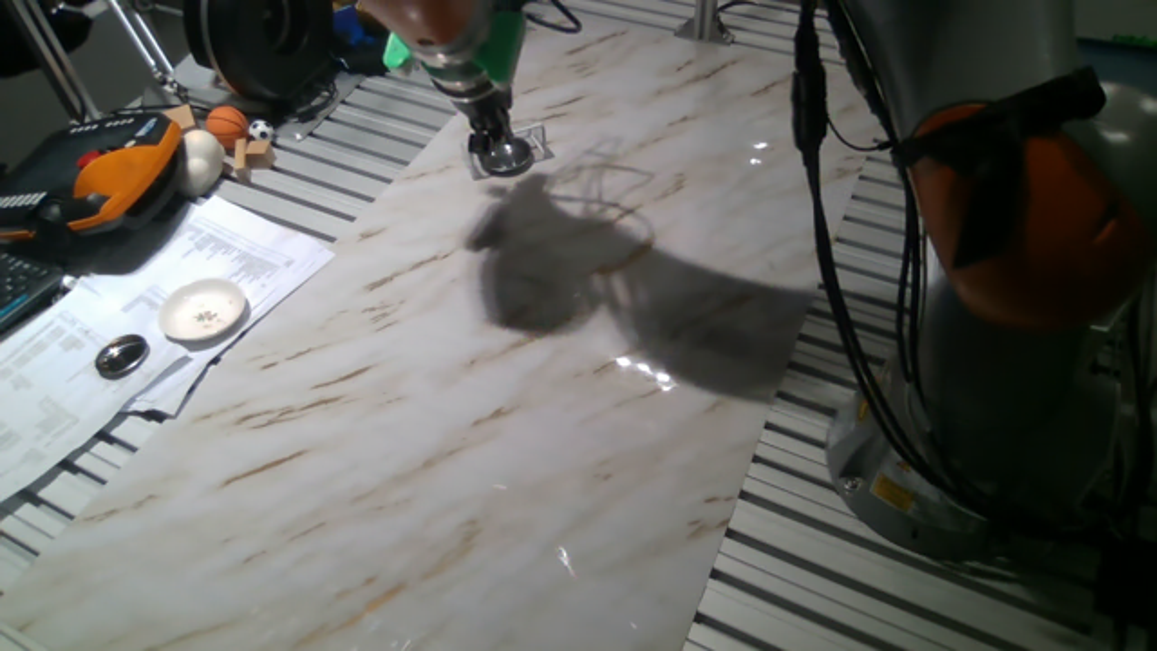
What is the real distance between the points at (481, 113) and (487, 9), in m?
0.160
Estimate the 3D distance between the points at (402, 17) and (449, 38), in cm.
6.5
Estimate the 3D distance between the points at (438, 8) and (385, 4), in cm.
4.6
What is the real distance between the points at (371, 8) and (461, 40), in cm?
10.3
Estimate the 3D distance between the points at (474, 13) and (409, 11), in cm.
8.0
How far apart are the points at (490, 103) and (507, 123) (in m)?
0.119
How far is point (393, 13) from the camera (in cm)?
74.2
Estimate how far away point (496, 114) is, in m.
1.002
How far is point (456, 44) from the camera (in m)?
0.817
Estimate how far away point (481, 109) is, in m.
0.963
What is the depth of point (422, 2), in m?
0.726
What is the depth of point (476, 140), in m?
1.003
